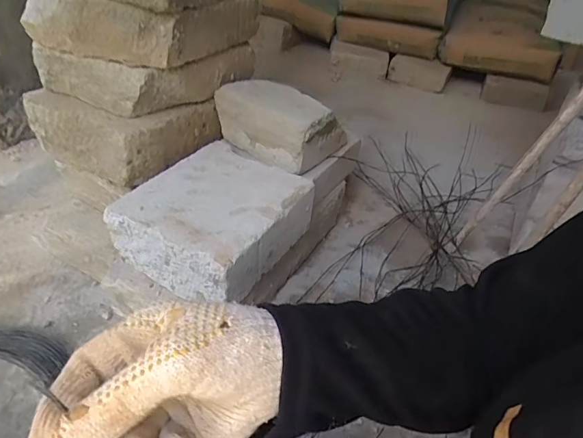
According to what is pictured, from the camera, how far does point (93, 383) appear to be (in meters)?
0.228

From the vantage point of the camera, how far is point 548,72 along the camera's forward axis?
1191 mm

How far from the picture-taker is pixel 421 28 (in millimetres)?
1266

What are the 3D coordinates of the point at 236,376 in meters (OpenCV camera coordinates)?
(-0.027, 0.077, 0.214)

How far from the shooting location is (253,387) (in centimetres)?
22.2

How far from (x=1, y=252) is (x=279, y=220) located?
1.732ft

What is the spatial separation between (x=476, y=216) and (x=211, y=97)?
514 mm

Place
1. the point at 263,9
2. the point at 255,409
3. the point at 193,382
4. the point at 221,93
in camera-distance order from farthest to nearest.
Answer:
the point at 263,9, the point at 221,93, the point at 255,409, the point at 193,382

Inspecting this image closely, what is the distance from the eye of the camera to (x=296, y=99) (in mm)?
685

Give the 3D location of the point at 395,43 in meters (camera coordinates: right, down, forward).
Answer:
(0.324, -0.545, 1.325)

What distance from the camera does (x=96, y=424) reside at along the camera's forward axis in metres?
0.203

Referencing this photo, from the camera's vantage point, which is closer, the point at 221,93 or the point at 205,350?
the point at 205,350

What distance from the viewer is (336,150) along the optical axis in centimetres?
77.2

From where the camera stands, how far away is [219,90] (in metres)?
0.742

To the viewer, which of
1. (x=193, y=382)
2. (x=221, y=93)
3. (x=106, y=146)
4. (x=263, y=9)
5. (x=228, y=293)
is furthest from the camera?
(x=263, y=9)

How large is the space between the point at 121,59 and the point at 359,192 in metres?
0.548

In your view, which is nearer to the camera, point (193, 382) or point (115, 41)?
point (193, 382)

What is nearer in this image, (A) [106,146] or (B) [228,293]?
(B) [228,293]

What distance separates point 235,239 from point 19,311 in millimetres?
400

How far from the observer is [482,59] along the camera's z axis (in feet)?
3.932

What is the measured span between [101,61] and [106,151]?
0.414 ft

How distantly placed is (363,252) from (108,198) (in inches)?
18.12

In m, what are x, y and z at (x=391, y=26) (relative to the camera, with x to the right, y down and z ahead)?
(0.309, -0.590, 1.308)
